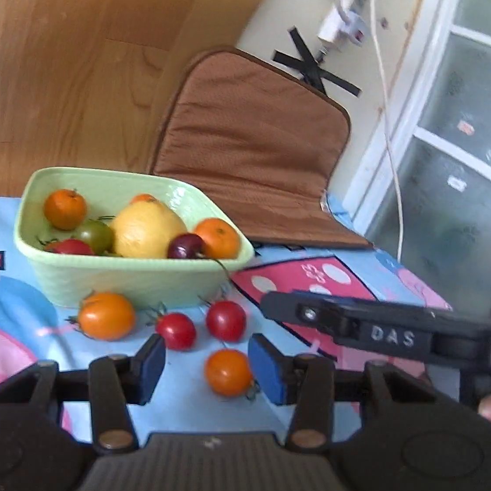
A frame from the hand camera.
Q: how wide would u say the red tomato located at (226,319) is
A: 2.9 centimetres
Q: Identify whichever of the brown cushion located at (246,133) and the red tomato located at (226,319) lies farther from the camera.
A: the brown cushion
